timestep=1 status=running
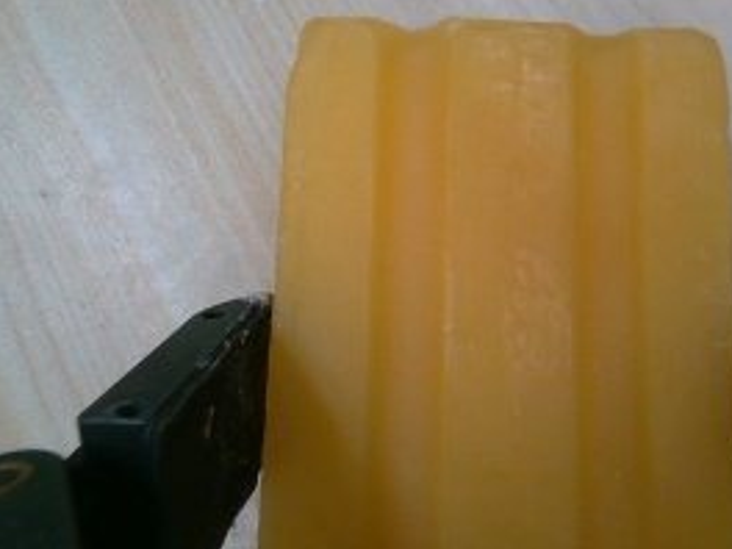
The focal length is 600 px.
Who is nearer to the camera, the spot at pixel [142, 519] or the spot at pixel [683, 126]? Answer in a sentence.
Of the spot at pixel [142, 519] and the spot at pixel [683, 126], the one in front from the camera's view is the spot at pixel [142, 519].
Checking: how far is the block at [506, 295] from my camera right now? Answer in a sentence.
The distance from the camera to the block at [506, 295] is 7.7 centimeters.
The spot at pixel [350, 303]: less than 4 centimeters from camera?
no
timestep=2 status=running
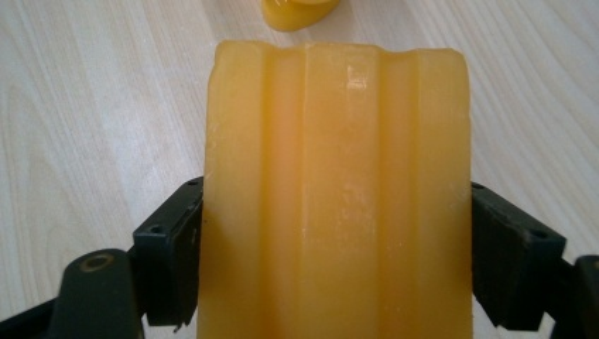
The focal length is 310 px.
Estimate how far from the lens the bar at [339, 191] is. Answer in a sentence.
The bar at [339, 191] appears at a camera distance of 7.3 centimeters.
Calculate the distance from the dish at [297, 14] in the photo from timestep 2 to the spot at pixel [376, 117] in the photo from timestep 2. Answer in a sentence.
A straight line from the dish at [297, 14] in the photo from timestep 2 to the spot at pixel [376, 117] in the photo from timestep 2 would be 11.2 centimeters long.
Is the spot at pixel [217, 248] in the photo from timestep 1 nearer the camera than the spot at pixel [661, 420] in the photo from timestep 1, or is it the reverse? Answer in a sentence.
In the depth comparison of the spot at pixel [217, 248] in the photo from timestep 1 and the spot at pixel [661, 420] in the photo from timestep 1, the closer one is the spot at pixel [661, 420] in the photo from timestep 1.
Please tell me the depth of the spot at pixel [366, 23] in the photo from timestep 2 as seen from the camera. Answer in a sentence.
From the lens, the spot at pixel [366, 23] in the photo from timestep 2 is about 17.8 centimeters away.
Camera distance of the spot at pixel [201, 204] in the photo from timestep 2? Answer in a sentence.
The distance between the lens and the spot at pixel [201, 204] in the photo from timestep 2 is 7.7 centimeters.
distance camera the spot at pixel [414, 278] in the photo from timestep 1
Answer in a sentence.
The spot at pixel [414, 278] in the photo from timestep 1 lies at roughly 8.0 centimeters from the camera.
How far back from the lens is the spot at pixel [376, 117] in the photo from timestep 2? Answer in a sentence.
By my estimate, the spot at pixel [376, 117] in the photo from timestep 2 is 7.5 centimeters from the camera.
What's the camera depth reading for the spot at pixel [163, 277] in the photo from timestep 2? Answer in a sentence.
Along the camera's viewing axis, the spot at pixel [163, 277] in the photo from timestep 2 is 6.4 centimeters out.
